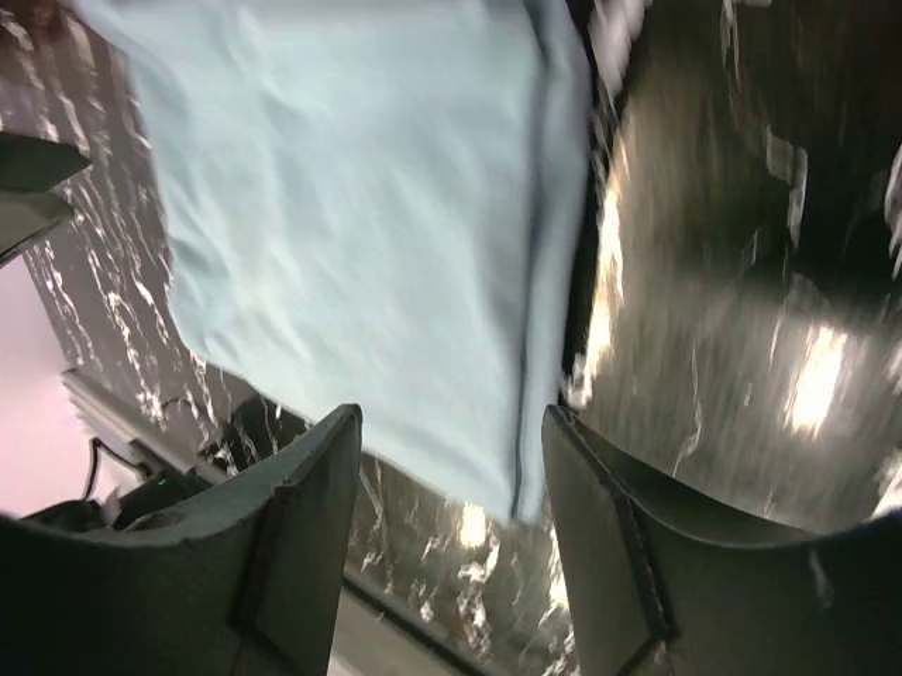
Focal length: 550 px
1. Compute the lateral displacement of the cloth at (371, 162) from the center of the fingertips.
left by 3.1 centimeters
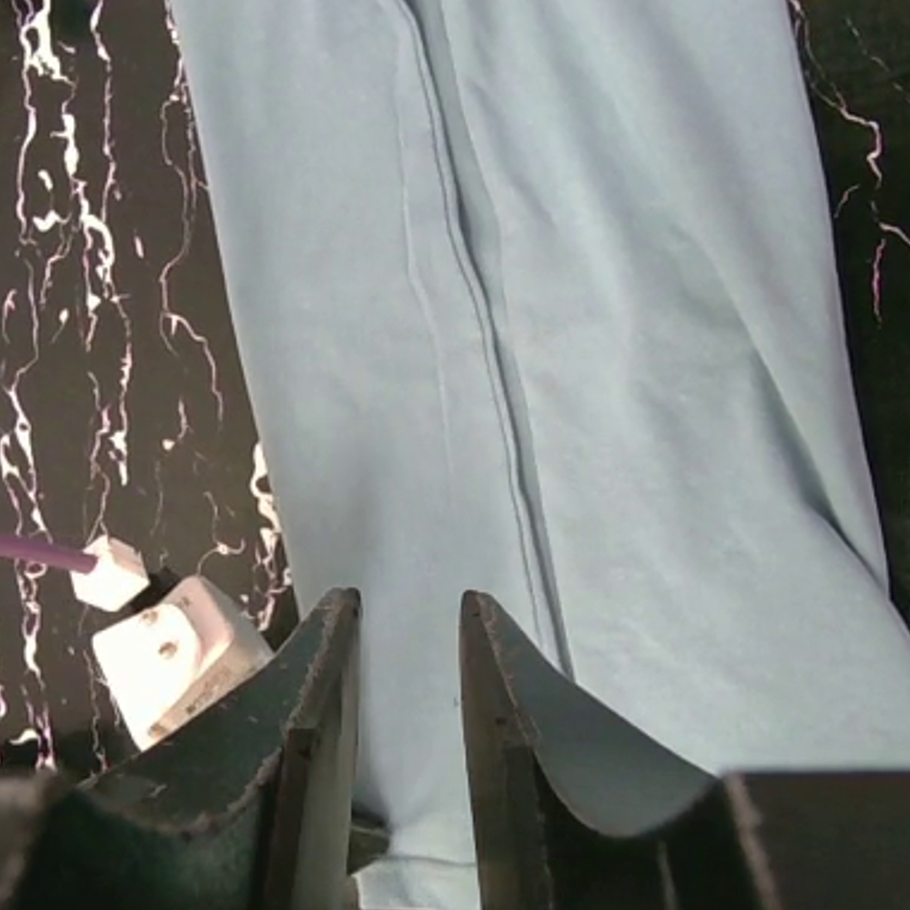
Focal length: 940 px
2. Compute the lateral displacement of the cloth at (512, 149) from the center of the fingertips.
right by 3.8 centimeters
